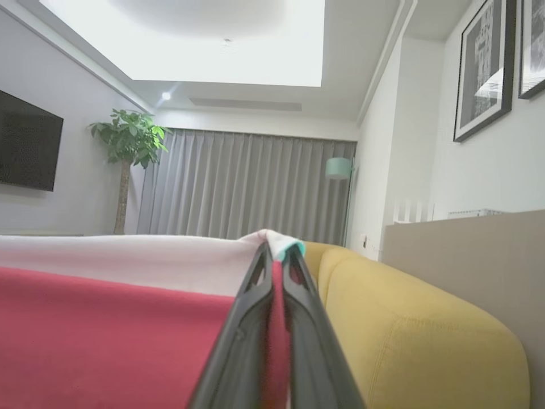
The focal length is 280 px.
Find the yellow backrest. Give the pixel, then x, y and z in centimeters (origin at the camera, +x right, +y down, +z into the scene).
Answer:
(422, 340), at (27.2, 24.6, 48.2)

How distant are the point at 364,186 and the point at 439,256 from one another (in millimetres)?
1798

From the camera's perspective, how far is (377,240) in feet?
6.14

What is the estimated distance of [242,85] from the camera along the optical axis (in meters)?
3.49

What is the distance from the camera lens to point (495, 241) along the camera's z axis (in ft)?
2.19

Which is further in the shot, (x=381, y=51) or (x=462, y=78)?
(x=381, y=51)

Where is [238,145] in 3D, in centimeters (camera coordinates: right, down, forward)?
(-49.9, -84.7, 414.6)

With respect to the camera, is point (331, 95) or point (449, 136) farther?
point (331, 95)

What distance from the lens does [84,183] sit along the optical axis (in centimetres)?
316.6

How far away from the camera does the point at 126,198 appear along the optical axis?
142.02 inches

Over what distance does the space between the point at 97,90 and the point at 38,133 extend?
1010 mm

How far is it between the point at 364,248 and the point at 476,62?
4.636 feet

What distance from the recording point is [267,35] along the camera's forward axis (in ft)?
8.05

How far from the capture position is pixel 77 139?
304.2cm

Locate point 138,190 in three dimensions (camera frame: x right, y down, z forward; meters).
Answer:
(-1.969, -0.200, 4.135)

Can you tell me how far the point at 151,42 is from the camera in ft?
8.99

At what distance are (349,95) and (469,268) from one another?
2934 mm

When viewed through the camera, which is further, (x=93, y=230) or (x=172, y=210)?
(x=172, y=210)
